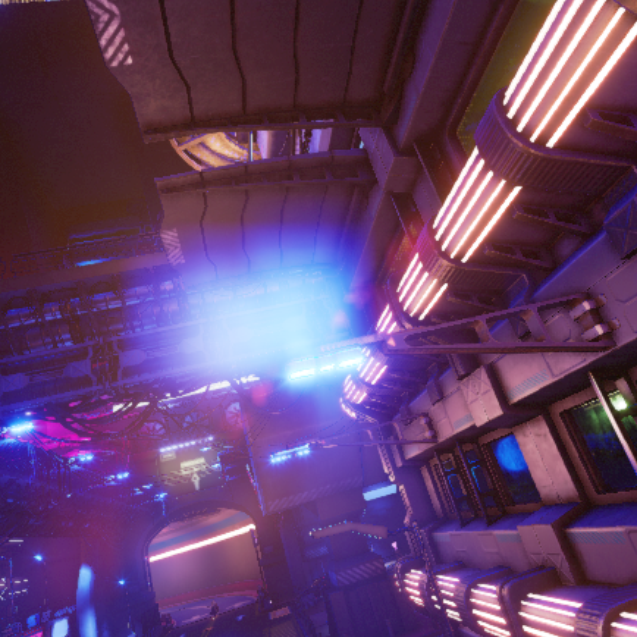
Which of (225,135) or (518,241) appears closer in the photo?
(518,241)

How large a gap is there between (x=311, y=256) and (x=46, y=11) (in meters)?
74.9

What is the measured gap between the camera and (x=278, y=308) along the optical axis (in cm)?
2301

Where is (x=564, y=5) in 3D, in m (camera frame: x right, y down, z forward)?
(1.79, -2.27, 3.66)

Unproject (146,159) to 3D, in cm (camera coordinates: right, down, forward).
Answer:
(-2537, -2304, 6987)

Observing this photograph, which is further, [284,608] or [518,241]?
[284,608]

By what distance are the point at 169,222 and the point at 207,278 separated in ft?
8.34

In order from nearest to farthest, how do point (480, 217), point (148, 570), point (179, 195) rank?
1. point (480, 217)
2. point (179, 195)
3. point (148, 570)

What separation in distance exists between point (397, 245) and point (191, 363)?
1382cm

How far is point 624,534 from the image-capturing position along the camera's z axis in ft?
16.5

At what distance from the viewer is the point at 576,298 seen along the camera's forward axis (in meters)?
4.93

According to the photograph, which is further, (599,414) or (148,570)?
(148,570)

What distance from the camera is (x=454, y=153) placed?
7839 mm

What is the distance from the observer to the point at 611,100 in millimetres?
3879

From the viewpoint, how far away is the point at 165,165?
7072cm

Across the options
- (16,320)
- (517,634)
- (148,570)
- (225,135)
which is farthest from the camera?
(148,570)

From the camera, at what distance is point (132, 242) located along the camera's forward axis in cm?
7482

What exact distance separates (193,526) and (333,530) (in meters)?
74.2

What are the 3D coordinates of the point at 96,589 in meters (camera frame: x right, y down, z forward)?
(-20.85, 25.41, 41.65)

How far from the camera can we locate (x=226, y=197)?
9600mm

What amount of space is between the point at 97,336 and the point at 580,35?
2215 centimetres

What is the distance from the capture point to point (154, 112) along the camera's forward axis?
7.38 metres

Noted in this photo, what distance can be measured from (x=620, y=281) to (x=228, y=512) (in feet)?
220
